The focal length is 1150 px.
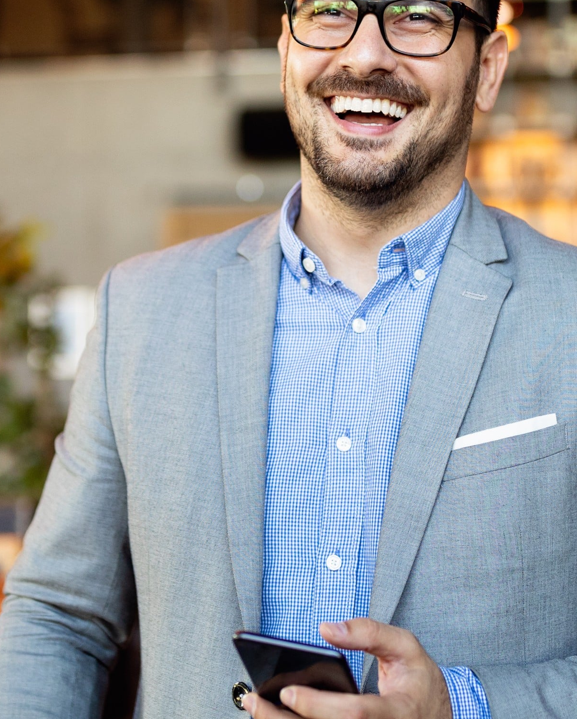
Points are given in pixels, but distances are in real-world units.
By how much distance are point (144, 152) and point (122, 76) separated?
664 mm

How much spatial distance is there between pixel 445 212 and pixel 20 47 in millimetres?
9456

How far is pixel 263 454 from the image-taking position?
4.34 ft

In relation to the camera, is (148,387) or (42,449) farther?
(42,449)

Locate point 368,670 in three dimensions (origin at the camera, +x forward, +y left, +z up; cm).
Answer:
(122, -8, -33)

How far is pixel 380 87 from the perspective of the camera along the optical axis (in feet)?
4.44

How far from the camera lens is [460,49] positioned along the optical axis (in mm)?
1394

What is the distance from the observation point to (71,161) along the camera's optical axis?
33.6 feet

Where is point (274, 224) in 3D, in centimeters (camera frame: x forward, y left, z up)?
(152, 2, 18)

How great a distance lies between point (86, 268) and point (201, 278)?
9027 mm

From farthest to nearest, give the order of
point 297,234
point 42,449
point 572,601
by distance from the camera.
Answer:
point 42,449
point 297,234
point 572,601

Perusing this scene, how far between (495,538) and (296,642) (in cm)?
32

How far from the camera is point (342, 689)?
995 millimetres

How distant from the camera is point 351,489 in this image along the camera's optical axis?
4.27 feet

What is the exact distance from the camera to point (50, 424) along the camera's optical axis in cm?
528

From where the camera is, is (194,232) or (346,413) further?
(194,232)

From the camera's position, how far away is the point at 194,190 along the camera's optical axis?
396 inches

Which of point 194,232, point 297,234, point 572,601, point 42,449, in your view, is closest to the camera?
point 572,601

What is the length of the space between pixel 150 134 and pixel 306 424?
9.03 metres

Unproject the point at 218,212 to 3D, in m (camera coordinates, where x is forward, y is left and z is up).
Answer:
(9.93, 0.60, 1.26)

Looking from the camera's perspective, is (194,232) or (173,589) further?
(194,232)

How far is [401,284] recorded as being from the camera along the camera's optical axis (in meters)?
1.42

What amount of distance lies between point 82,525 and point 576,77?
339 inches
